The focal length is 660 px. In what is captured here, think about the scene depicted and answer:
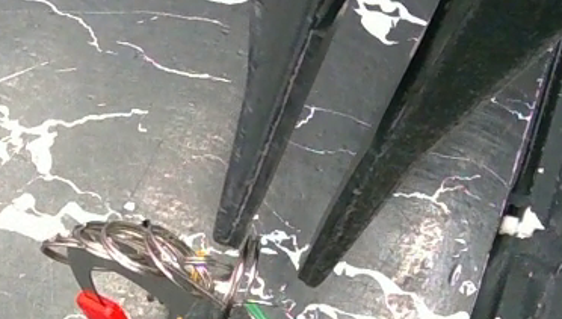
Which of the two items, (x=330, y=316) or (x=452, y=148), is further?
(x=452, y=148)

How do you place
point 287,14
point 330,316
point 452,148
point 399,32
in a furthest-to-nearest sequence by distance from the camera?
point 399,32, point 452,148, point 330,316, point 287,14

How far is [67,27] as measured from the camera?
0.296 m

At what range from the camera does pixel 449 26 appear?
10.8 cm

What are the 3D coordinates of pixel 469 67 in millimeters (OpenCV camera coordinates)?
(29, -14, 106)

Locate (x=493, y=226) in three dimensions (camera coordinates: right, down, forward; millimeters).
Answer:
(89, 29, 280)

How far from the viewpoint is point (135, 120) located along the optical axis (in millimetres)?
282

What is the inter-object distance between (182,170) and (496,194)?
134 millimetres

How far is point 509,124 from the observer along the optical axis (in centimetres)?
29.9

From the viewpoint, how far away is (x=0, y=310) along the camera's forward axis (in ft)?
0.799

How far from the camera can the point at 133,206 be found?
0.874 feet

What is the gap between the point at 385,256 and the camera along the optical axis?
0.884 feet

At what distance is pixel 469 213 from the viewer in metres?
0.281

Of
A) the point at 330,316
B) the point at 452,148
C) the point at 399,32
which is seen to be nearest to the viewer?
the point at 330,316

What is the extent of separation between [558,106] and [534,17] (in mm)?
229

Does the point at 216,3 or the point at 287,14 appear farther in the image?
the point at 216,3

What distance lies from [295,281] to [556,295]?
4.29 inches

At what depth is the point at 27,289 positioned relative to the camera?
248mm

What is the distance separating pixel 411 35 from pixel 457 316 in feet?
0.426

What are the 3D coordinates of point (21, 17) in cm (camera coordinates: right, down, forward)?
(-11.8, -6.4, 29.6)

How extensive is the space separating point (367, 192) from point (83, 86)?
0.646ft

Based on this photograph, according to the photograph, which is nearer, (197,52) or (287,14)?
(287,14)

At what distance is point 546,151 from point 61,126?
21.3 cm
